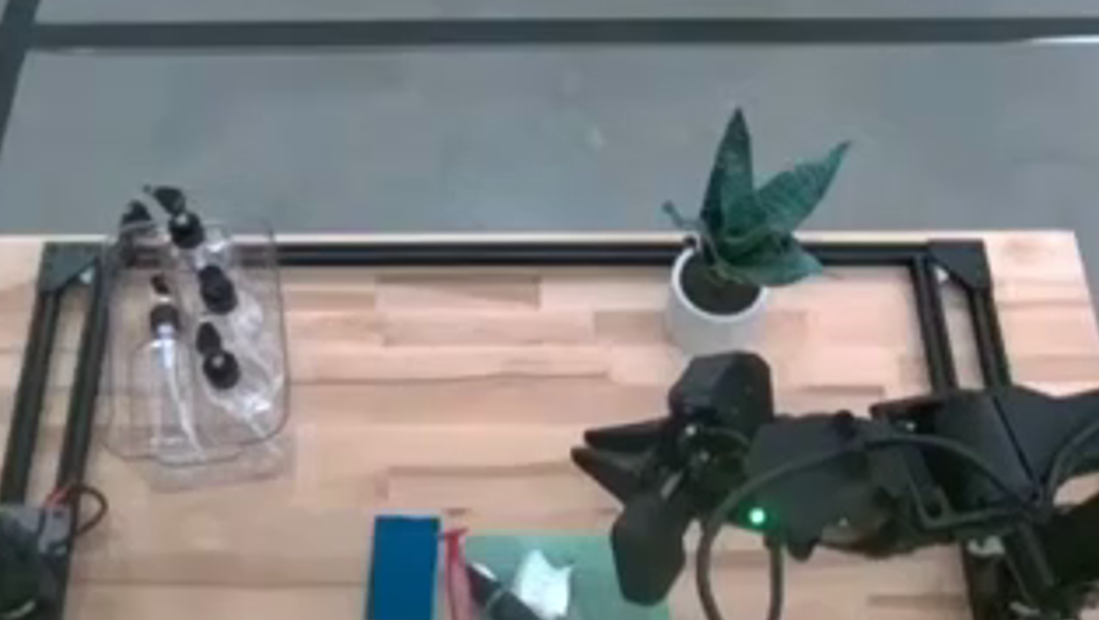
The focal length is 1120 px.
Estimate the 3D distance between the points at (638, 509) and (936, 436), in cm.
16.7
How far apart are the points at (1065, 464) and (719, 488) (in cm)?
18.5
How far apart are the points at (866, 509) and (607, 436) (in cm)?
21.0
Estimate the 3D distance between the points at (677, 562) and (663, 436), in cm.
9.5
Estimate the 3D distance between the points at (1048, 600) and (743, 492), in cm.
41.3
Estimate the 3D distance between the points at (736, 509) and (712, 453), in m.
0.055
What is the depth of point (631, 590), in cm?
65.1
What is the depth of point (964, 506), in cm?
60.1
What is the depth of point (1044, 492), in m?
0.596
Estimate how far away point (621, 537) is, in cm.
62.8
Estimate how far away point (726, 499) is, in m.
0.660
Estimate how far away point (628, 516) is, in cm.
63.4
